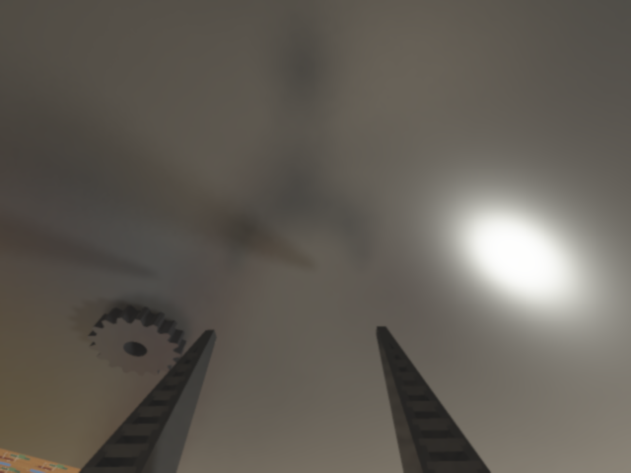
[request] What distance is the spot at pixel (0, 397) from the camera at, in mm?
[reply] 196mm
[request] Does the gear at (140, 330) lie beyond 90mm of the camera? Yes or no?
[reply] yes
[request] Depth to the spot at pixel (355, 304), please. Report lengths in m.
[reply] 0.161m
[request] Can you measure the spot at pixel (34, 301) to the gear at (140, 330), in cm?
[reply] 6.1cm
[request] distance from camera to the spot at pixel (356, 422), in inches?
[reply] 8.9in
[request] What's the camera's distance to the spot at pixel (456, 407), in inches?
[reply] 8.6in
